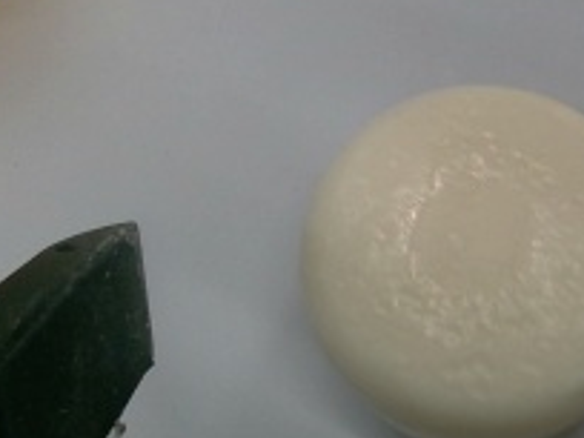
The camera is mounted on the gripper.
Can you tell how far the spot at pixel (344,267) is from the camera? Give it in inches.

4.2

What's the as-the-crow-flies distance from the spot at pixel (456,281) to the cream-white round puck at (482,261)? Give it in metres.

0.005

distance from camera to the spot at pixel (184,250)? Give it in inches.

6.2

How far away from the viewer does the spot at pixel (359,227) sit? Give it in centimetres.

10.7

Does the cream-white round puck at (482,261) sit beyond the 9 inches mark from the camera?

Nope.

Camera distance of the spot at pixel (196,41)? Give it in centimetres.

17.8

